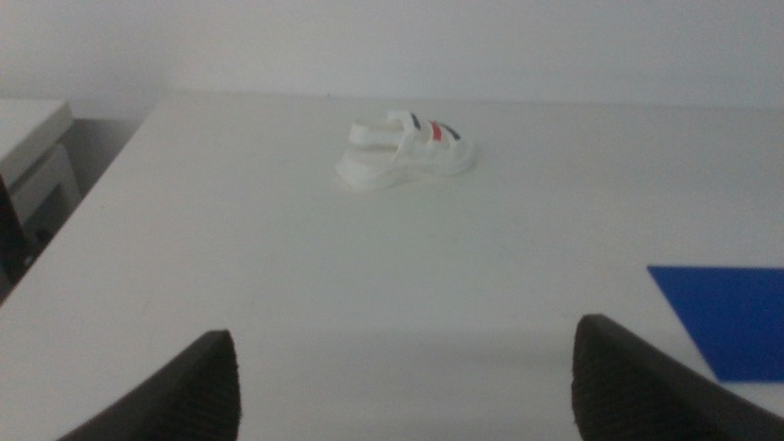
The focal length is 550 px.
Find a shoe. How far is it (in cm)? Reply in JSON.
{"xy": [407, 152], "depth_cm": 46.2}
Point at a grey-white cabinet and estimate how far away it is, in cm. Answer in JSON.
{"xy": [31, 165], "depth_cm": 53.6}
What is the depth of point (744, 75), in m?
0.623
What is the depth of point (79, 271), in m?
0.353
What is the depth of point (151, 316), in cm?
32.0
